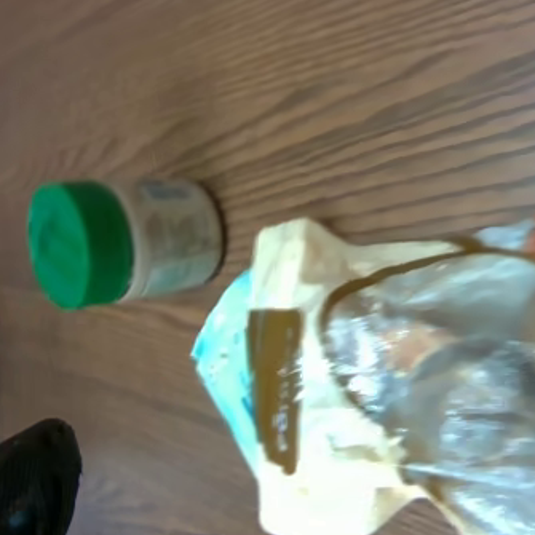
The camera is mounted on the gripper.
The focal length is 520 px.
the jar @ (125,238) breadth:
6 centimetres.
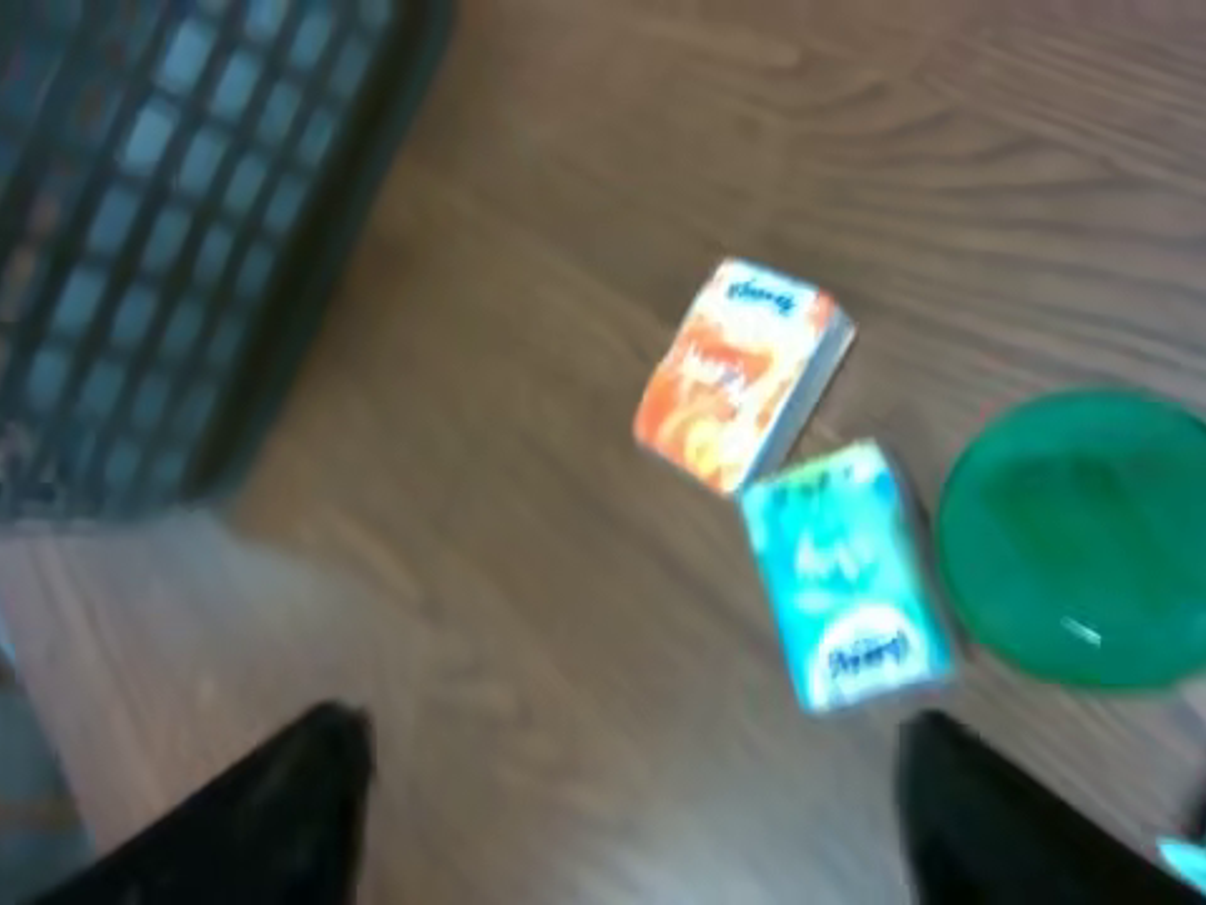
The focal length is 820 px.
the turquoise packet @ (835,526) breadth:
5 centimetres.
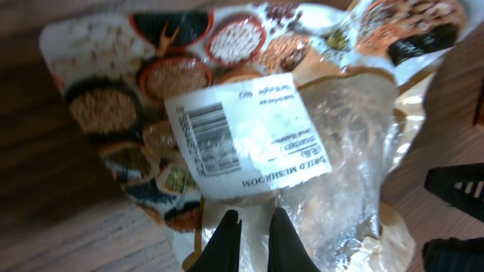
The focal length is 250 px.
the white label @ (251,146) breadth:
5 centimetres.
